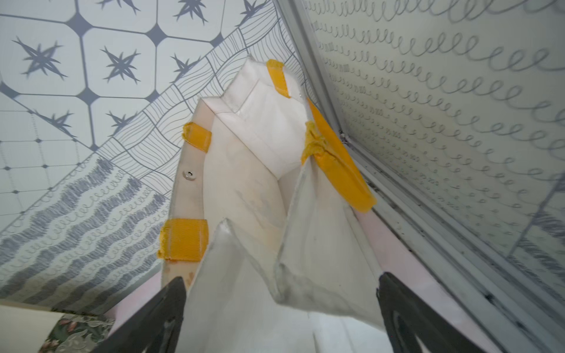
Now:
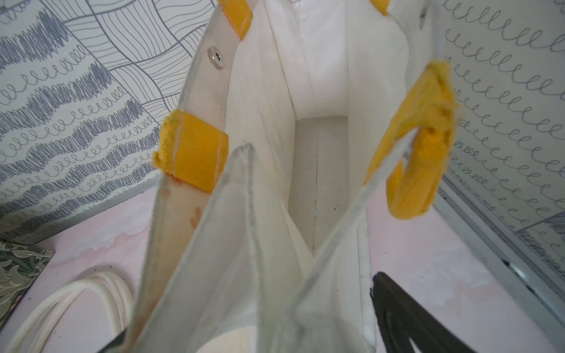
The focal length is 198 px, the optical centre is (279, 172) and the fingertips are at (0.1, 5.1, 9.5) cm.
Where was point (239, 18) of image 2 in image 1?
[201, 140]
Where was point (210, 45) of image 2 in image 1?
[183, 169]
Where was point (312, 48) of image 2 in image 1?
[262, 130]
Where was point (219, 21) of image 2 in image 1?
[187, 150]
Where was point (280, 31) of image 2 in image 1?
[237, 129]
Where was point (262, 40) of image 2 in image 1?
[224, 143]
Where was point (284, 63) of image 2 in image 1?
[250, 146]
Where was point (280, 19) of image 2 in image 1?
[233, 123]
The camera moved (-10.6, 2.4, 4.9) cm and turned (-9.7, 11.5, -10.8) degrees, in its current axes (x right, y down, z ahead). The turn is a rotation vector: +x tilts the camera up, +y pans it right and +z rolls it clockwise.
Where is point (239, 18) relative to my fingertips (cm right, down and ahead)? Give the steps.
Same point in image 1: (201, 140)
Lens distortion: small
Without the rotation = (201, 140) rotated by (9.7, -11.5, 10.8) degrees = (157, 78)
Shift in x = 157 − 239 = -82 px
Pixels from centre = 157 − 279 = -122 px
Depth = (focal length × move right − pixels from centre × move ahead) ÷ shift = (198 × (-10.6) − (-122) × 4.9) ÷ (-82) = (-2098.8 − (-597.8)) ÷ (-82) = -1501 ÷ (-82) = 18.3 cm
Right of the camera ≈ -3.7 cm
Down from the camera ≈ -13.3 cm
Offset = (right, down, depth) − fingertips = (-3.7, -13.3, 18.3) − (0.1, 5.1, 9.5) = (-3.8, -18.4, 8.8) cm
Between the fingers? no
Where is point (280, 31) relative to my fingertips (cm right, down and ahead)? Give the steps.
Same point in image 1: (237, 129)
Lens distortion: small
Without the rotation = (237, 129) rotated by (9.7, -11.5, 10.8) degrees = (203, 76)
Shift in x = 203 − 280 = -77 px
Pixels from centre = 203 − 279 = -76 px
Depth = (focal length × move right − pixels from centre × move ahead) ÷ shift = (198 × (-10.6) − (-76) × 4.9) ÷ (-77) = (-2098.8 − (-372.4)) ÷ (-77) = -1726.4 ÷ (-77) = 22.4 cm
Right of the camera ≈ 0.1 cm
Down from the camera ≈ -14.9 cm
Offset = (right, down, depth) − fingertips = (0.1, -14.9, 22.4) − (0.1, 5.1, 9.5) = (0.0, -20.0, 12.9) cm
Between the fingers? no
